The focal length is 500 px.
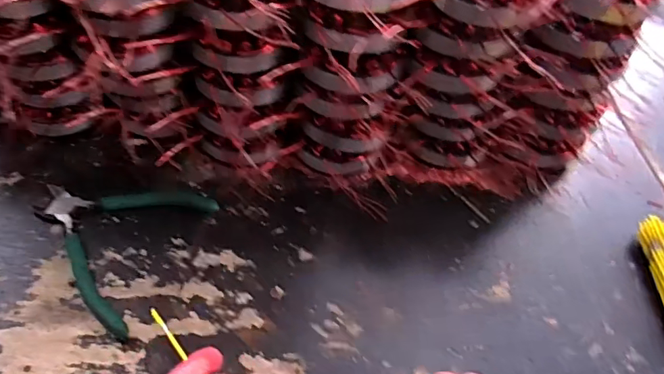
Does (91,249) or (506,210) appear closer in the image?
(91,249)

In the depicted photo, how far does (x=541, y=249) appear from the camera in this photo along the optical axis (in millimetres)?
460

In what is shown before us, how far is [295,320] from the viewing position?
1.265 ft

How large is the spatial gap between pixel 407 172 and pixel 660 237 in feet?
0.696

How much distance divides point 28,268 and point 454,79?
14.60 inches

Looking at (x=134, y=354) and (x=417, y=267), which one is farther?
(x=417, y=267)

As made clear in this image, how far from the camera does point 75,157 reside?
442 millimetres

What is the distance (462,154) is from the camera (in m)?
0.484

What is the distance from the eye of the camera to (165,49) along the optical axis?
15.56 inches

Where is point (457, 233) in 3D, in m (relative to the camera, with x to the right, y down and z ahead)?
(0.109, 0.040, 0.460)

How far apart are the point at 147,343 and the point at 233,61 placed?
22.2cm

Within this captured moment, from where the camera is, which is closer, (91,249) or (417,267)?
(91,249)

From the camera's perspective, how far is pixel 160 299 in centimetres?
37.6

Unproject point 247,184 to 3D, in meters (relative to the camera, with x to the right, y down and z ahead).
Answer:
(-0.078, -0.002, 0.448)

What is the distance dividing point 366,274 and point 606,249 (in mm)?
216

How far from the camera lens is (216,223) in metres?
0.425

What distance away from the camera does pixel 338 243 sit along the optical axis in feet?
1.428

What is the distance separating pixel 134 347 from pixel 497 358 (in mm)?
266

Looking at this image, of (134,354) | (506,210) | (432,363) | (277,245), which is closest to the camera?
(134,354)

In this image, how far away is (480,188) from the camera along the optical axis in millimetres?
488

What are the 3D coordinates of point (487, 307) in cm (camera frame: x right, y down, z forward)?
(12.2, 9.5, 42.2)

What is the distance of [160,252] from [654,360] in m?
0.387

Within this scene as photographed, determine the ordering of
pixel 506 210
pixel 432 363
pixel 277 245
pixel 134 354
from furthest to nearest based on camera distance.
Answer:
pixel 506 210
pixel 277 245
pixel 432 363
pixel 134 354
